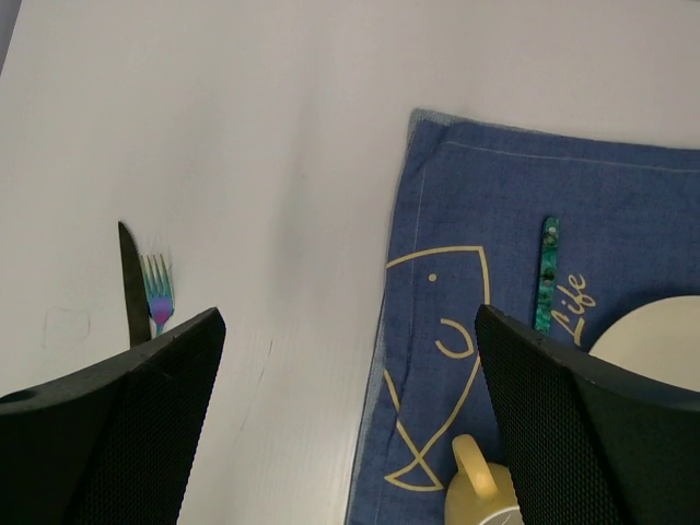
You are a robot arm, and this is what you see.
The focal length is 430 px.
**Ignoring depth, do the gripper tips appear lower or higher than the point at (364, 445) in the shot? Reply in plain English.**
The gripper tips are higher in the shot.

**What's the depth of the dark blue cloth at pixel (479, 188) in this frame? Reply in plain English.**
The depth is 37.0 centimeters.

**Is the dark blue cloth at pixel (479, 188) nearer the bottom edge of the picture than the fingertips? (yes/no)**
No.

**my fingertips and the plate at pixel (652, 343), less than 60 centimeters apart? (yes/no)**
Yes.

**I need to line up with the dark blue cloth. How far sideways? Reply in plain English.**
Maybe 11.2 centimeters right.

